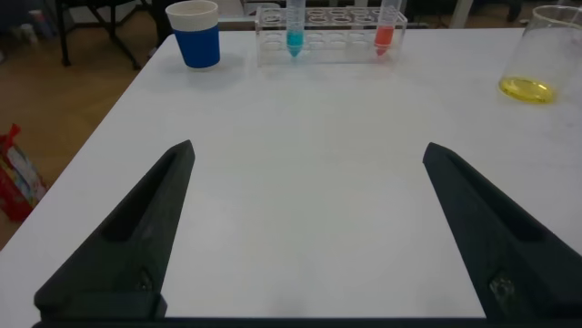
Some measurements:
[request] How far from the camera would you say pixel (314, 159) is?
[A] 58.7 cm
[B] 18.3 cm
[C] 32.8 cm
[reply] [C] 32.8 cm
[request] As seen in the photo, which lies farther from the camera: pixel (109, 211) or pixel (298, 26)?
[A] pixel (298, 26)
[B] pixel (109, 211)
[reply] [A] pixel (298, 26)
[request] Please report how much more distance separates the camera from pixel (40, 66) than from pixel (456, 109).
[A] 754.9 cm
[B] 174.3 cm
[C] 463.1 cm
[D] 284.1 cm
[reply] [B] 174.3 cm
